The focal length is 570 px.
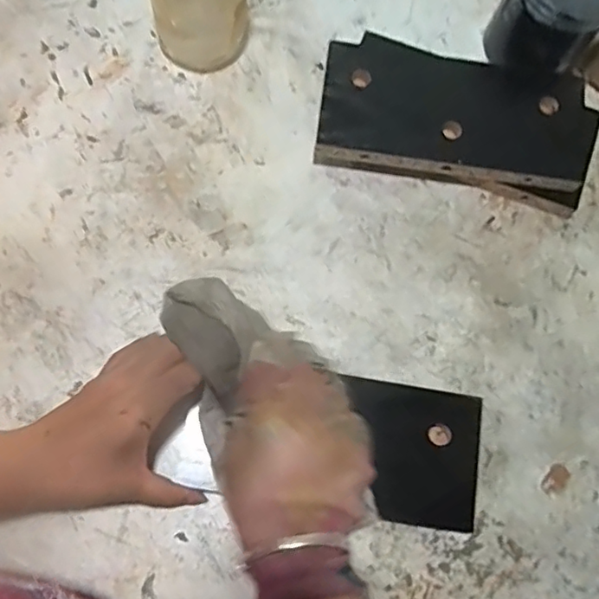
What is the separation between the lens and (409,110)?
1.559 feet

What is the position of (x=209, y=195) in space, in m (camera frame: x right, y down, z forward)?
(-0.073, -0.083, 0.462)

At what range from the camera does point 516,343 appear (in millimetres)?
452

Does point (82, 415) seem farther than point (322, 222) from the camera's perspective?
No

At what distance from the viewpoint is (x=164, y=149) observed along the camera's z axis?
469 millimetres

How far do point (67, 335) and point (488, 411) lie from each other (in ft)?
1.047

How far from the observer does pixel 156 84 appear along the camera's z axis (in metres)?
0.487

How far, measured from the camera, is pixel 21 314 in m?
0.418

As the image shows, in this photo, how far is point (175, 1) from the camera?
45.4 cm

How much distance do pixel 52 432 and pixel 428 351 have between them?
0.901 feet

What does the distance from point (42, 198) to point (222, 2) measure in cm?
20.2

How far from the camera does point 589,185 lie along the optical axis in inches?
19.60

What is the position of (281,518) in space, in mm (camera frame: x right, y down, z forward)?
(-10, 118, 300)

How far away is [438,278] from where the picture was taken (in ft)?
1.508

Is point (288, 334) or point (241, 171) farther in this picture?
point (241, 171)

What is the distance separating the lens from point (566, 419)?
43.8 cm

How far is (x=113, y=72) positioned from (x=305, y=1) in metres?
0.180

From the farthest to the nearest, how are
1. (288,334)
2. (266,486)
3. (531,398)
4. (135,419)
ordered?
(531,398)
(288,334)
(135,419)
(266,486)

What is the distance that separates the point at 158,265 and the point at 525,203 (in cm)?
30.1

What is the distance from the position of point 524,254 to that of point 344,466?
25.3cm

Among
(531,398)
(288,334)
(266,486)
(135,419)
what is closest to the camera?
(266,486)

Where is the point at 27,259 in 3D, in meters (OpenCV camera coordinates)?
(-0.211, -0.031, 0.431)

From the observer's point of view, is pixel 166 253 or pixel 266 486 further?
pixel 166 253
